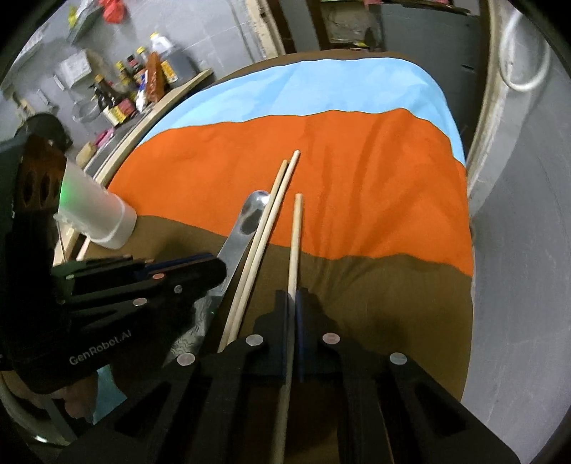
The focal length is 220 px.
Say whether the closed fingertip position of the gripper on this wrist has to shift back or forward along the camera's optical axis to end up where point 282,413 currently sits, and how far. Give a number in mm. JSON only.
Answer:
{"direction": "back", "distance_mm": 41}

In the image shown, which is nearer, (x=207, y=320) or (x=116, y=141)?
(x=207, y=320)

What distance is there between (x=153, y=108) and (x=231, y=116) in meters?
0.52

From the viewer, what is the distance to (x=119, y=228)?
0.668 feet

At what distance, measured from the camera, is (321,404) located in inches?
3.61

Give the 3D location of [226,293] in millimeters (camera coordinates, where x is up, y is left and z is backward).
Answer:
(-36, 41, -142)

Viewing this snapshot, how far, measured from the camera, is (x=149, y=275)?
11.2 centimetres

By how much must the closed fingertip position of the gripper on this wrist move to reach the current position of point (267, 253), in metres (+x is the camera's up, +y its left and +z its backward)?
(0.027, 0.014, -0.018)

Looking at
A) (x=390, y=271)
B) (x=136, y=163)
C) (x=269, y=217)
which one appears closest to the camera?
(x=390, y=271)

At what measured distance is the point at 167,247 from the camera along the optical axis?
180 mm

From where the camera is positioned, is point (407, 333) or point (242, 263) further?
point (242, 263)

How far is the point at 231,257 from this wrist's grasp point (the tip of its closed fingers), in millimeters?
53

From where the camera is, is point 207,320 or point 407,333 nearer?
point 407,333

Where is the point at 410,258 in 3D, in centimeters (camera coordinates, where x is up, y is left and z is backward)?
(-1.1, -7.3, -11.6)

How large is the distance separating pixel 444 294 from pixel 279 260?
0.355 feet

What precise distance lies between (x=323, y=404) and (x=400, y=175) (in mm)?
163

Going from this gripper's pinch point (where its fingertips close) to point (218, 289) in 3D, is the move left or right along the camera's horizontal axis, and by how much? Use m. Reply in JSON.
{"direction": "left", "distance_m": 0.049}

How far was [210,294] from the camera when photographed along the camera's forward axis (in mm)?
144

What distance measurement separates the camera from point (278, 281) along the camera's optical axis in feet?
0.45

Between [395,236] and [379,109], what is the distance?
0.491ft

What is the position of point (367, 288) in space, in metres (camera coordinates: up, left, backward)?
(-0.027, -0.045, -0.115)

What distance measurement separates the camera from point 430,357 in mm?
89

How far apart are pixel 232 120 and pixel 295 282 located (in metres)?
0.23

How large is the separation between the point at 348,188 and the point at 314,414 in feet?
0.49

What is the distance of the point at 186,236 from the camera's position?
17.8cm

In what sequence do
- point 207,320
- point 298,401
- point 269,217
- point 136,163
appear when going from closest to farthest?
point 298,401 < point 207,320 < point 269,217 < point 136,163

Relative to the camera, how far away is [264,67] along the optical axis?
299 mm
